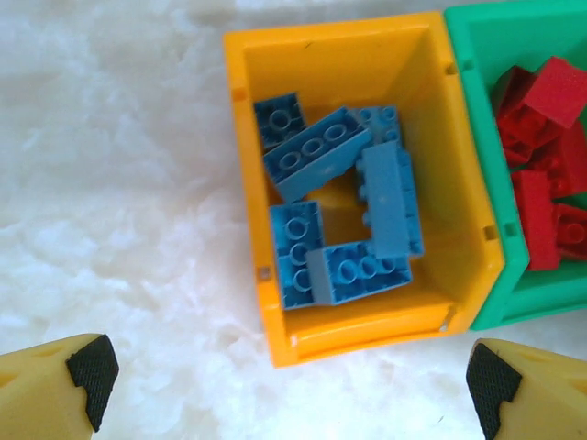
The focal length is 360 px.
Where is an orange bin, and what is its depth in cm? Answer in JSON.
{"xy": [392, 60], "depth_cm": 21.6}
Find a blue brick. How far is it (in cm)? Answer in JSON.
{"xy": [318, 155], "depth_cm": 21.6}
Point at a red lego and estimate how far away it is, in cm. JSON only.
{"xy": [530, 183], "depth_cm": 22.8}
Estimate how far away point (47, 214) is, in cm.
24.1
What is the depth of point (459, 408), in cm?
24.2
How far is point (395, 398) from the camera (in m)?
0.240
